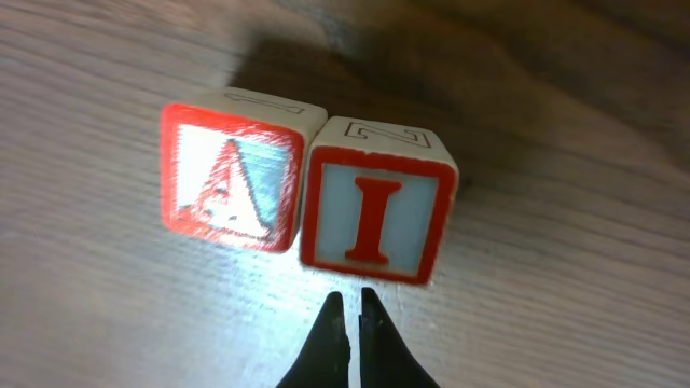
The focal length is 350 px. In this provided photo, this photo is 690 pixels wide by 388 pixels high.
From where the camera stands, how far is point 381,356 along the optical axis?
0.205 feet

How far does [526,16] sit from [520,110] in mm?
22

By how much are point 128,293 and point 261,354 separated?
53 mm

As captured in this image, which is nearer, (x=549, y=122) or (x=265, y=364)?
(x=549, y=122)

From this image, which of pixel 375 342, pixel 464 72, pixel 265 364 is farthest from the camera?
pixel 265 364

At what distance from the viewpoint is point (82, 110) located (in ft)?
0.335

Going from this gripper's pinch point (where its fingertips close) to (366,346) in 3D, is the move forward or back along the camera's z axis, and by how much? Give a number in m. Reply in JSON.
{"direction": "back", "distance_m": 0.028}

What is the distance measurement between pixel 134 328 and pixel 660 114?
0.180 metres

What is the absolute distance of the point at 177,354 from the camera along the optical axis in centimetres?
13.5

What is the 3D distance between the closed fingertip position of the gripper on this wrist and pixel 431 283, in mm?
34

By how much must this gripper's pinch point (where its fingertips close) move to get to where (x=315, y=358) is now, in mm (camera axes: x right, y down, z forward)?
(-5, -5, -32)

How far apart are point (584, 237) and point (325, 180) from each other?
0.267 ft

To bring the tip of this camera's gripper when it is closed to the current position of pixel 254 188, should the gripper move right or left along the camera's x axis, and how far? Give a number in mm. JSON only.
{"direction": "left", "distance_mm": 18}

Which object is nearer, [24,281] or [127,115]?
[127,115]

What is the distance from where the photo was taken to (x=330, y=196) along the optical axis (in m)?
0.071

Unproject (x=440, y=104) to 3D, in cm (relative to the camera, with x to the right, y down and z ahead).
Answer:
(2.6, -2.3, 9.1)

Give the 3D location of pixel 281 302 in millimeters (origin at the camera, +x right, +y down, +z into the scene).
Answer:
(-21, 38, 120)

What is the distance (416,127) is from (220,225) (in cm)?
5.5

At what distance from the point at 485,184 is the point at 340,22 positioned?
58mm

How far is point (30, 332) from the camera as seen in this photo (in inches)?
5.47

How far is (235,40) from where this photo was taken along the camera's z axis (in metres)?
0.091

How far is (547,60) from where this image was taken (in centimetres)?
8.5

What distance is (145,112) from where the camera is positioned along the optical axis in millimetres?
100

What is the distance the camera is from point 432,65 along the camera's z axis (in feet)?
0.289

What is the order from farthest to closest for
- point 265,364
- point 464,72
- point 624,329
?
point 265,364 > point 624,329 > point 464,72

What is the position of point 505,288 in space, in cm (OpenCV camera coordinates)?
(5.1, 3.0, 10.9)
